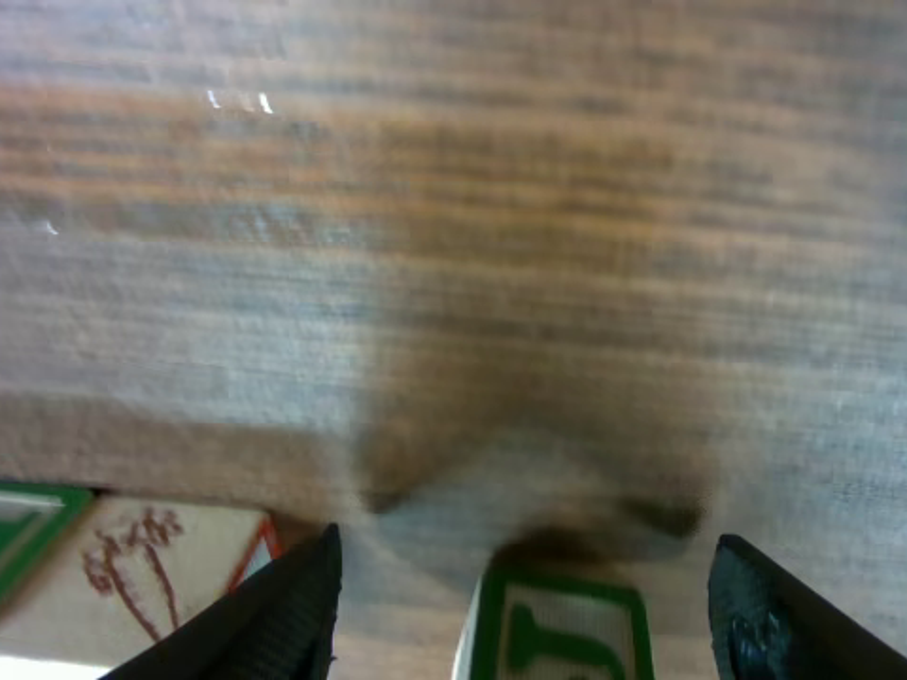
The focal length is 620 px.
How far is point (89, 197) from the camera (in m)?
0.076
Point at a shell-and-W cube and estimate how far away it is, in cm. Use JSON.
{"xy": [558, 629], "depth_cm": 9.9}
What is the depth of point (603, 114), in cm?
6.6
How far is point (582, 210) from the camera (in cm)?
7.2
